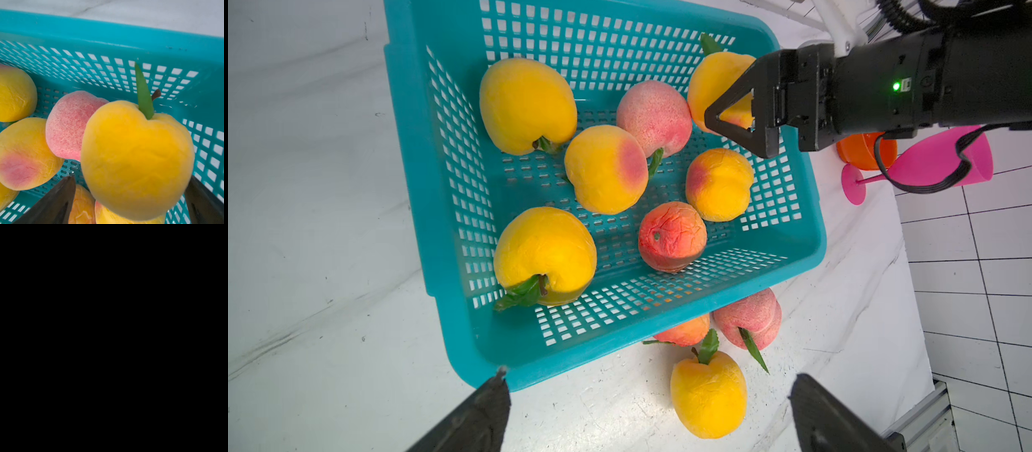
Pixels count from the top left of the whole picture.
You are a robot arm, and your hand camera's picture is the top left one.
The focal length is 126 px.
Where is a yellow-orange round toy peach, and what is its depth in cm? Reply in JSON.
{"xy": [136, 159], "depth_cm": 6.9}
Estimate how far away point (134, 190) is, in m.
0.068
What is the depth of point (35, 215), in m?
0.062
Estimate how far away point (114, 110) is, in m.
0.079
